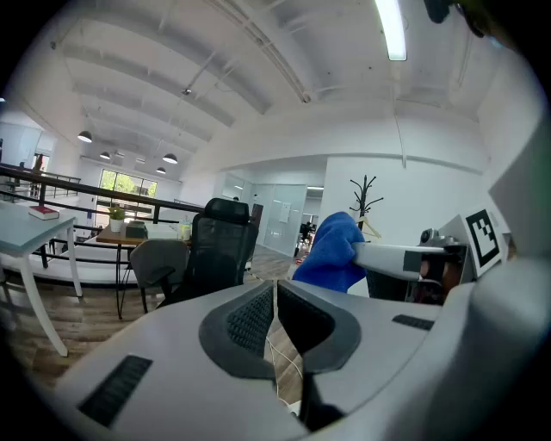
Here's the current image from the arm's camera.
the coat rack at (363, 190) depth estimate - 123.6 cm.
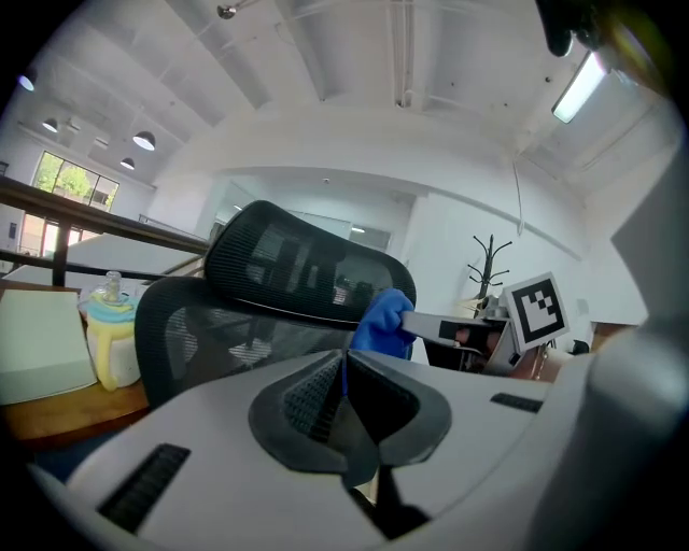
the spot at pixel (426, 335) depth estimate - 17.0 cm.
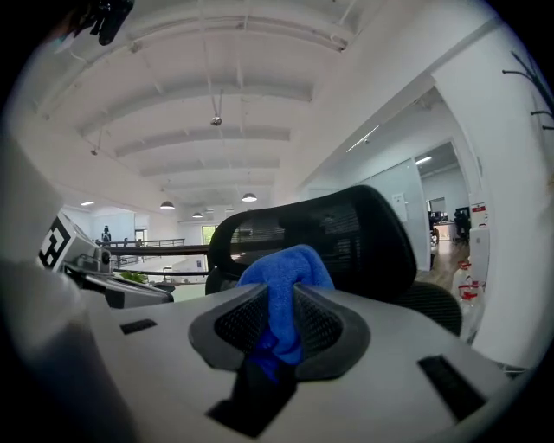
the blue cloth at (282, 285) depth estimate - 10.1 cm.
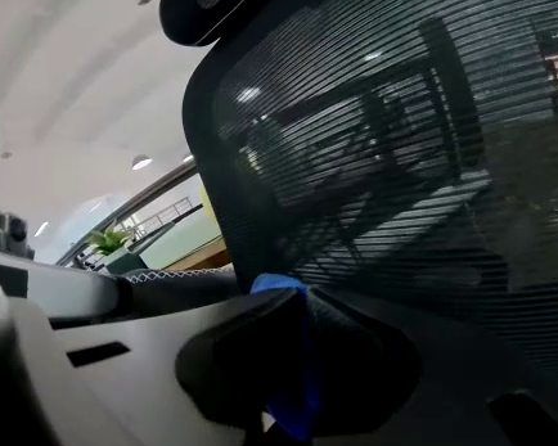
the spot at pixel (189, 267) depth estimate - 39.3 cm.
